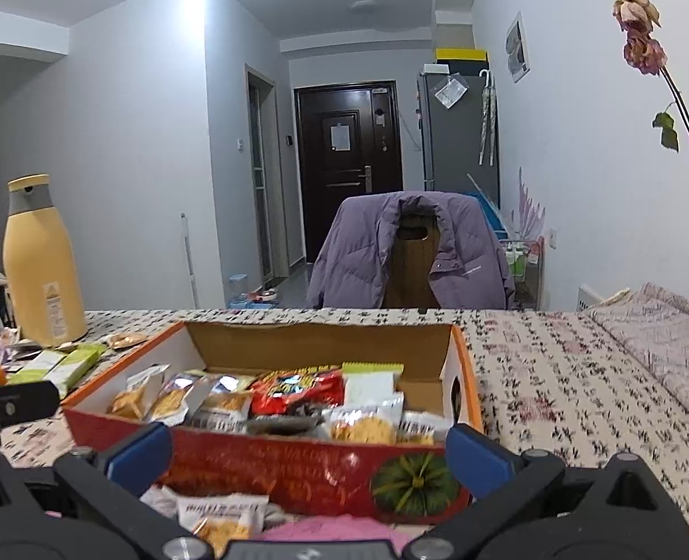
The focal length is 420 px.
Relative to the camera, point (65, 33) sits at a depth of 2.55 m.
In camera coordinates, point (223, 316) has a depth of 0.73 m.
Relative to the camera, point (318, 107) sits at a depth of 4.56 m.
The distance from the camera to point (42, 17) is 2.23 m.
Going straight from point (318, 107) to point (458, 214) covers 3.86 m.
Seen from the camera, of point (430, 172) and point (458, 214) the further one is point (430, 172).
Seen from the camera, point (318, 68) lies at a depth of 4.41 m.
